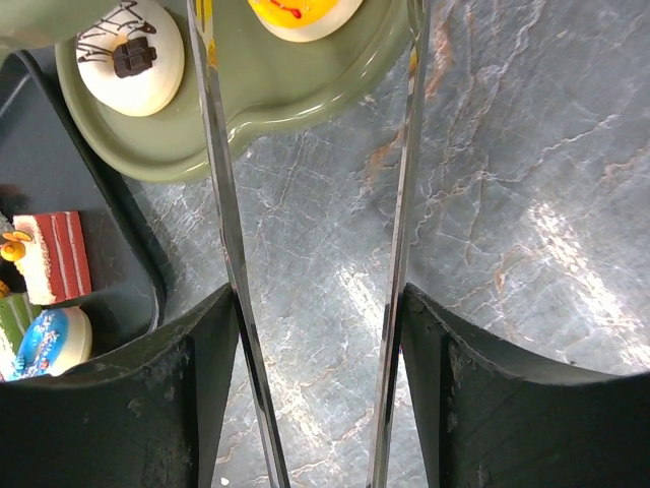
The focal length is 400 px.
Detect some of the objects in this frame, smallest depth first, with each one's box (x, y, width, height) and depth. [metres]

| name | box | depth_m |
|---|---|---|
| green plate | [56, 0, 352, 182] | 0.222 |
| white donut | [76, 0, 109, 117] | 0.234 |
| blue donut | [9, 309, 61, 71] | 0.283 |
| red cake slice | [13, 211, 78, 94] | 0.287 |
| black tray | [0, 52, 165, 303] | 0.313 |

